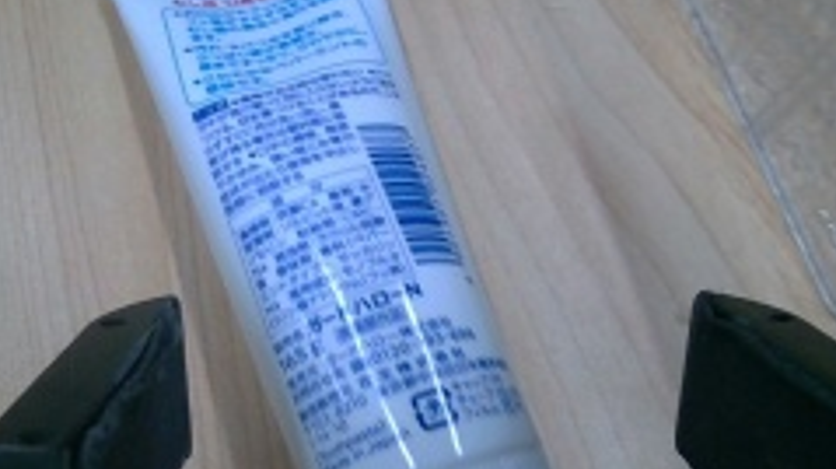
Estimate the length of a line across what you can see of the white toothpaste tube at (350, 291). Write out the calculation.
Physical span ≈ 4.0 cm
Opposite edges: (245, 327), (467, 252)
Span in the image = √((467 - 245)² + (327 - 252)²) = 234 px
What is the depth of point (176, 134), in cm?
14.6
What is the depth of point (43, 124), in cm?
16.3
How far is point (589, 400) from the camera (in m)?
0.15
